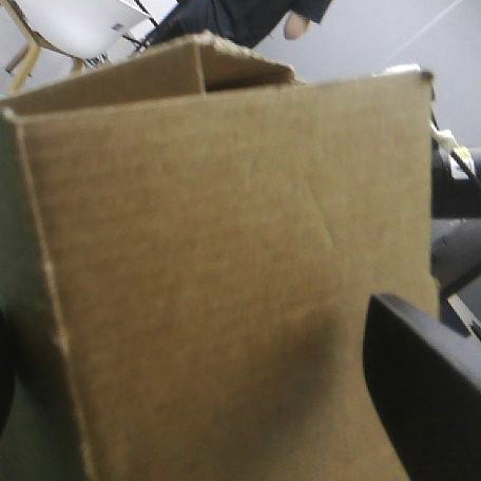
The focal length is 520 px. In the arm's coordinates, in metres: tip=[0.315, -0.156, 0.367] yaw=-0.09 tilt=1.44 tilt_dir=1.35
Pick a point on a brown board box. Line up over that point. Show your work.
Brown board box: pixel (181, 235)
Spot straight below the gripper: (188, 338)
Offset right in the picture ≈ -0.022 m
Offset up in the picture ≈ -0.002 m
Picture right, in the arm's axes = (cos(yaw), sin(yaw)) = (cos(-0.09), sin(-0.09)) = (0.996, -0.090)
Picture up, in the arm's axes = (-sin(yaw), cos(yaw)) = (0.090, 0.996)
Move = offset right · picture right + offset up · picture up = -0.022 · (0.996, -0.090) + (-0.002) · (0.090, 0.996) = (-0.022, 0.000) m
Goal = tip + move = (0.315, -0.156) + (-0.022, 0.000) = (0.293, -0.156) m
Distance to move = √((-0.022)² + 0.000²) = 0.022 m
Lined up before the move (within 0.02 m)? 0.022 ≥ 0.02, so no
